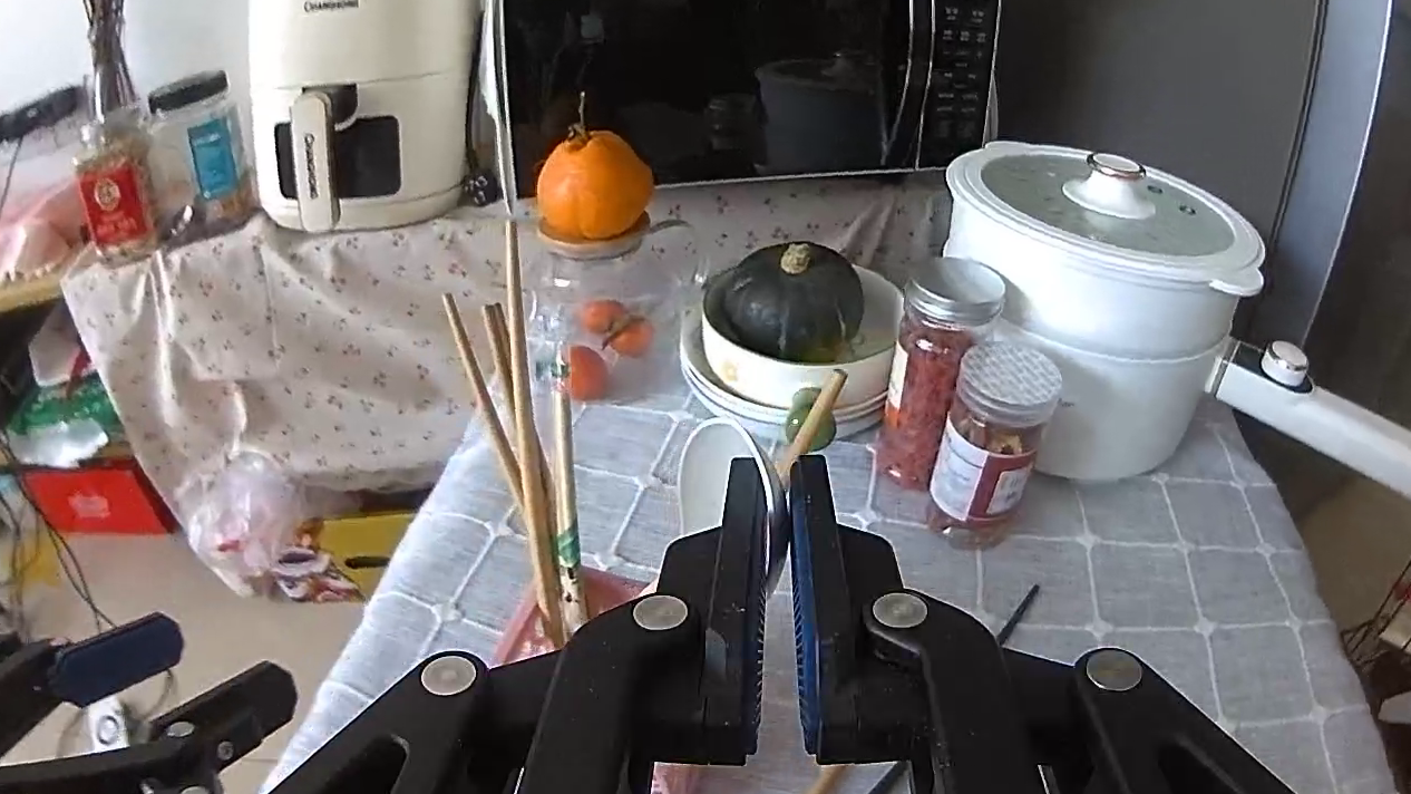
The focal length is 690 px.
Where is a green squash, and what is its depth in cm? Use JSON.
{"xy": [791, 304], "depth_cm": 46.0}
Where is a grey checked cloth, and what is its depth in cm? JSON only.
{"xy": [1181, 567], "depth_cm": 36.7}
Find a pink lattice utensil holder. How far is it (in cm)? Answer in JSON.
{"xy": [674, 783], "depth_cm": 21.3}
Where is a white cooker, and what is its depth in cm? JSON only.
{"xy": [1126, 269], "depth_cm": 34.8}
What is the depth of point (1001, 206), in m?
0.404
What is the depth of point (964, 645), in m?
0.068
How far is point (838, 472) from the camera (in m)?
0.450
